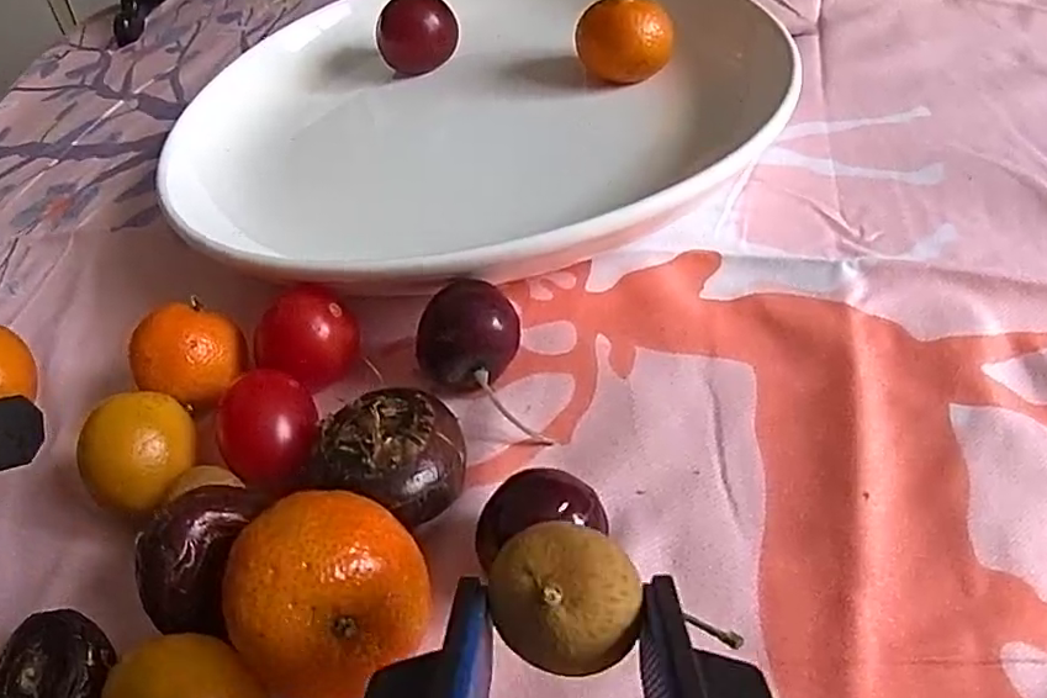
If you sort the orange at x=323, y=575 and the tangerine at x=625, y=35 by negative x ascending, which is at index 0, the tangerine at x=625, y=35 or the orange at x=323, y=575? The tangerine
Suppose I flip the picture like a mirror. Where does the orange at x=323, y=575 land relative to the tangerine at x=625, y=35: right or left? Right
